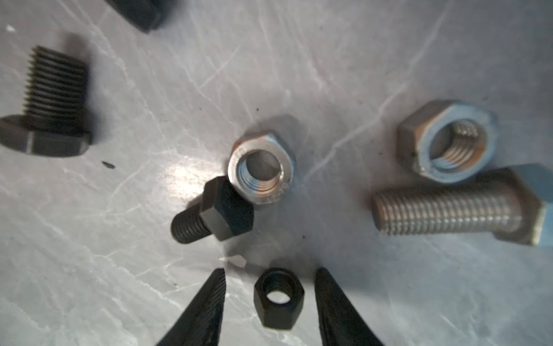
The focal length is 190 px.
1. To switch this shot from landscape to portrait, suppose you rotate it a quarter turn to the right, clockwise. Would the silver screw @ <457, 209> then sit above or below the short black screw @ <221, 209>?
1) below 2) above
1) below
2. If paper is unrolled rightward across the image from beyond both, which of the short black screw @ <221, 209> or the silver screw @ <457, 209> vanishes under it second?
1) the silver screw 2) the short black screw
1) the silver screw
